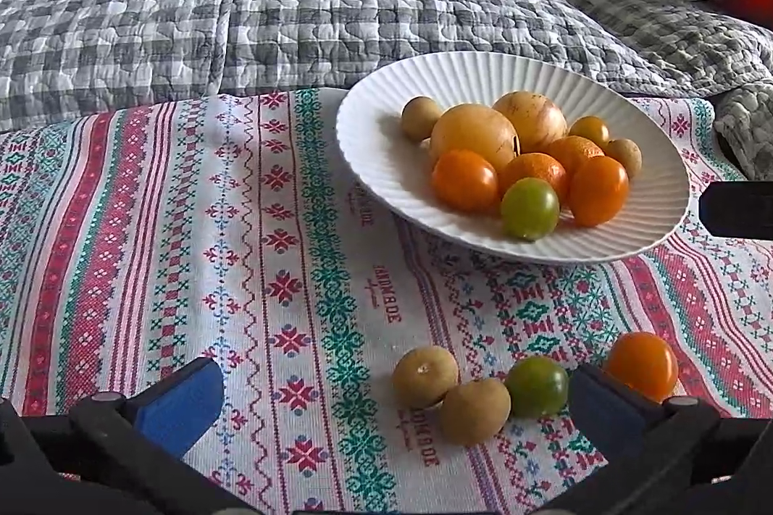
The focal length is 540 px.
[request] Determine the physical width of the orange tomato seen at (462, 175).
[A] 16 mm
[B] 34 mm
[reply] [B] 34 mm
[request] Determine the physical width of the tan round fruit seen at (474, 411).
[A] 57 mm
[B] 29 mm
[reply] [B] 29 mm
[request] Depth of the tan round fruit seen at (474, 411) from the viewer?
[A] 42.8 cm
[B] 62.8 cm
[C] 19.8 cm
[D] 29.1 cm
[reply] [C] 19.8 cm
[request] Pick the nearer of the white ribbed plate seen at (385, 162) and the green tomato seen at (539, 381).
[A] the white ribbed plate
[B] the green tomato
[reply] [B] the green tomato
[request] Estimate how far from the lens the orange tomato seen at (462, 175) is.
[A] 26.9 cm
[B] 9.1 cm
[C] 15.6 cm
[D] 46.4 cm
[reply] [A] 26.9 cm
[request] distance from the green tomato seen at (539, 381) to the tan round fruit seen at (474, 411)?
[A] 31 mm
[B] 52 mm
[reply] [A] 31 mm
